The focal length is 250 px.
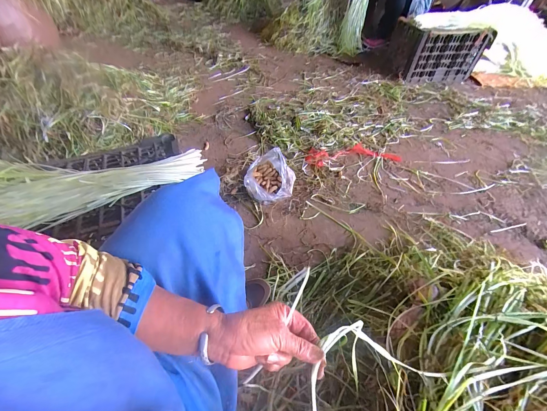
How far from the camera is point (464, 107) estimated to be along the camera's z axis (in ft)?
4.78

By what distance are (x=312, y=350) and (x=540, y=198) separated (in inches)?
50.59

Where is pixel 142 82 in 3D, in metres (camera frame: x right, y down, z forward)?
(-0.727, -0.682, 1.373)

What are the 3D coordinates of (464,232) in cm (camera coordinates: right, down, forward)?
(66.9, 9.6, 86.7)

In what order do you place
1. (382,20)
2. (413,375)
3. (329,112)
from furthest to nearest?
(382,20), (329,112), (413,375)

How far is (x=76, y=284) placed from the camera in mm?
275

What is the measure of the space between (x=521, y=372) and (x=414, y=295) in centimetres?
19.1

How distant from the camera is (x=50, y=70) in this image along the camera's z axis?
104.5cm

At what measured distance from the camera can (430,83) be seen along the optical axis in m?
1.69

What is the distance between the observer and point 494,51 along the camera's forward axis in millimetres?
1780

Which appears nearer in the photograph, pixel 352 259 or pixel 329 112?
pixel 352 259

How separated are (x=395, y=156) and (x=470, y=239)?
48.6cm

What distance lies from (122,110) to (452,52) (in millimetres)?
2108

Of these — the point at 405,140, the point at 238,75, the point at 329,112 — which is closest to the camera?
the point at 405,140

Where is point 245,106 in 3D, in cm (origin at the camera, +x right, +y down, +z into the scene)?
(-15.2, -54.3, 135.3)

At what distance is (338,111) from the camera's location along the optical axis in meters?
1.46

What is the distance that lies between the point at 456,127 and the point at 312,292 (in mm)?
1274

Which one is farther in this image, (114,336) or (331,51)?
(331,51)

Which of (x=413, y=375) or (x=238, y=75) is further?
(x=238, y=75)

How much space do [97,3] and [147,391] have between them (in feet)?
8.82

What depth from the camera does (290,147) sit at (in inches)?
46.12

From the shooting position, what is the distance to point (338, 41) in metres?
2.25

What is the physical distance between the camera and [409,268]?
0.64 metres
